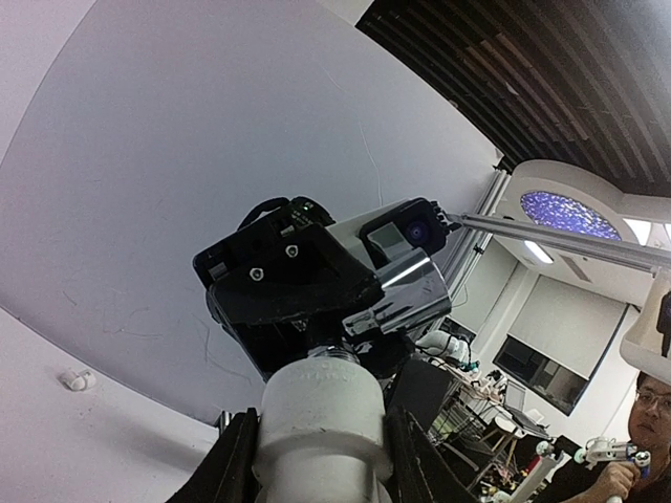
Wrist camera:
Is the surface at (315, 172) farther from the camera than the surface at (528, 284)? Return a boolean.
Answer:
False
Tell me how far into the scene the surface at (118, 130) sits, measured from the camera.
Answer:
24.4 in.
What's the camera depth reading for the white pipe fitting at pixel (320, 414)?
Answer:
3.2 in.
distance the surface at (528, 284) and the white pipe fitting at pixel (320, 414)
Answer:
258.1 in.
The surface at (94, 393) and the surface at (315, 172): distance?
Answer:
26.2 in.
Find the distance between the surface at (94, 393) and the camera.
Answer:
23.1 in.
depth of the surface at (262, 102)
Answer:
27.1 in.
